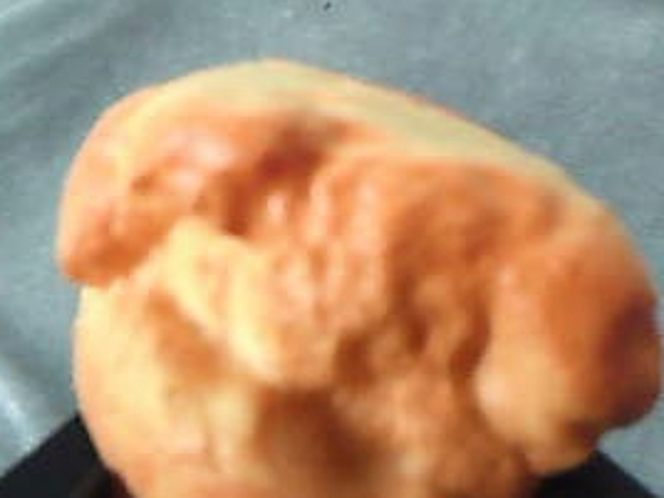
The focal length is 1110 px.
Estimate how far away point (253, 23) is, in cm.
53.1
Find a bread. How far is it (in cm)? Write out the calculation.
Location: (350, 370)
Edges: (63, 203), (540, 477)
Size in pixels = √((540 − 63)² + (477 − 203)²) = 550 px
True size ≈ 4.3 cm
Depth = focal length × true size / size in pixels = 1110 × 4.3 / 550 = 8.7 cm
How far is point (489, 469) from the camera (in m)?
0.083
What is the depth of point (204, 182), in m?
0.085
